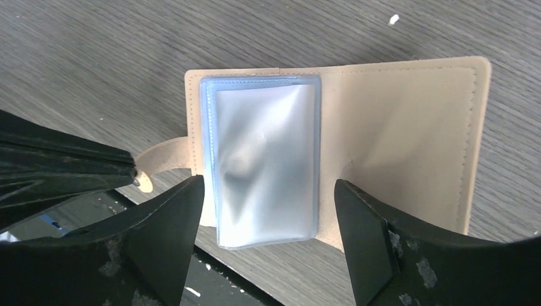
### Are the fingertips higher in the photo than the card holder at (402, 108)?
no

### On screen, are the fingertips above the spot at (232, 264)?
yes

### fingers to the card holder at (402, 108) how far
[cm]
roughly 7.7 centimeters

